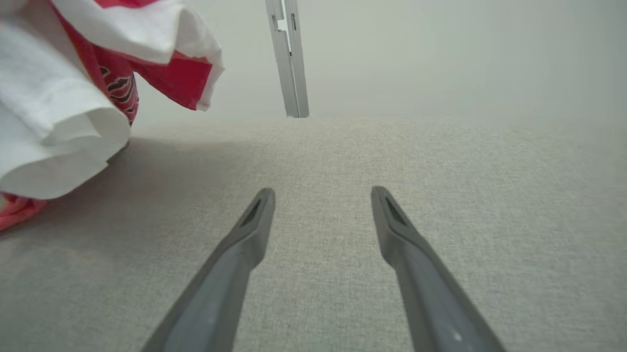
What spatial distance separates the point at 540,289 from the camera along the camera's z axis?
0.482 feet

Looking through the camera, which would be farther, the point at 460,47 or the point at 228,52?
the point at 228,52

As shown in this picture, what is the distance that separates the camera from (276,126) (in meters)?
0.380

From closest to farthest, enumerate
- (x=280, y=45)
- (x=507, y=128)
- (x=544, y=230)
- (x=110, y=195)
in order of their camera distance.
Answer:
(x=544, y=230) → (x=110, y=195) → (x=507, y=128) → (x=280, y=45)

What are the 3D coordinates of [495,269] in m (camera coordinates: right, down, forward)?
(0.125, 0.063, 0.160)

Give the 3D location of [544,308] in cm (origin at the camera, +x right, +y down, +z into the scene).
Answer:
(14.1, 8.0, 13.8)

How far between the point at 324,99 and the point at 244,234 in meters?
0.650

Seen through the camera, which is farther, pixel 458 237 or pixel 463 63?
pixel 463 63

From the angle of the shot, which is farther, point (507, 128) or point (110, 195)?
point (507, 128)

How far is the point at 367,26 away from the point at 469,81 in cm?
28.3

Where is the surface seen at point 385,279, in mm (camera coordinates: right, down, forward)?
(50, 70, 162)

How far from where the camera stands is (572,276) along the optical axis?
15.0 centimetres

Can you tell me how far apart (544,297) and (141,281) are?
10.90 inches

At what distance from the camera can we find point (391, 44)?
0.568m

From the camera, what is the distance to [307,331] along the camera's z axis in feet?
0.471

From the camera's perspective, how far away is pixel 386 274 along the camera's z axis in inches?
6.48

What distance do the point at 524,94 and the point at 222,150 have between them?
711 millimetres

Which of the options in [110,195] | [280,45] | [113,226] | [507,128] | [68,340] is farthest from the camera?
[280,45]

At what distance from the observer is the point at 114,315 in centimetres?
16.2

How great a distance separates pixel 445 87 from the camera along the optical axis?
60.2 centimetres

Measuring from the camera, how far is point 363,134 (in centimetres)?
33.0

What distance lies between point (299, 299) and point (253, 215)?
97 mm

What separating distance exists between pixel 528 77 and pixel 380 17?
38.0cm
